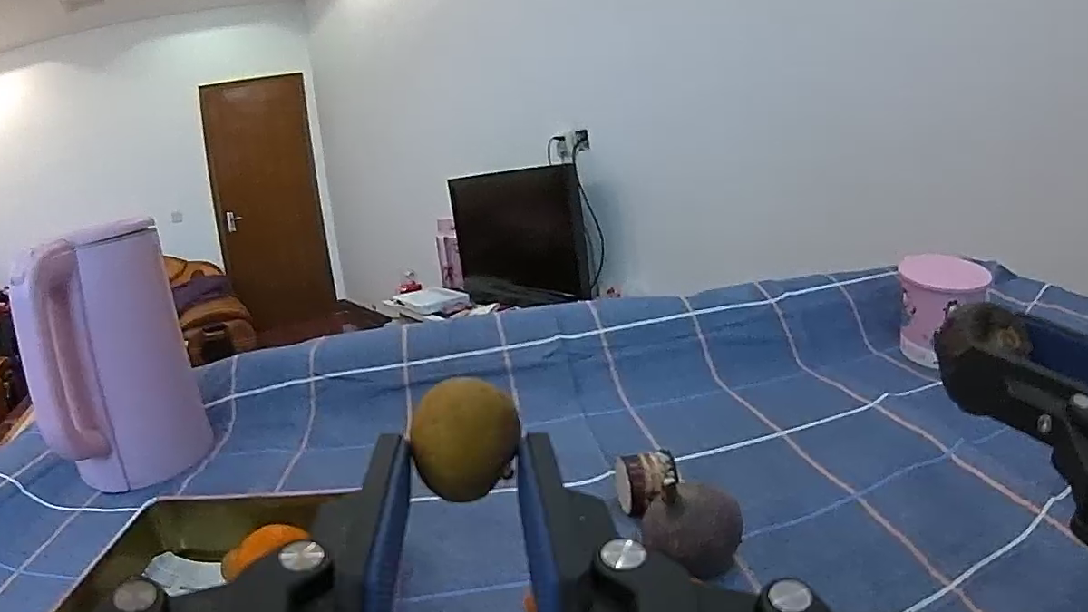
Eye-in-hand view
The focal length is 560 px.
[request] To get the round greenish-brown fruit at pixel (x=463, y=437) sliding away from the dark purple fruit at pixel (x=690, y=529), which side of it do I hit, left or right, camera view?
[reply] Right.
[request] Suppose this picture is shown in a mirrored, selfie-style preview. Does the round greenish-brown fruit at pixel (x=463, y=437) appear on the right or left side of the dark purple fruit at pixel (x=690, y=529)?
[reply] Right.
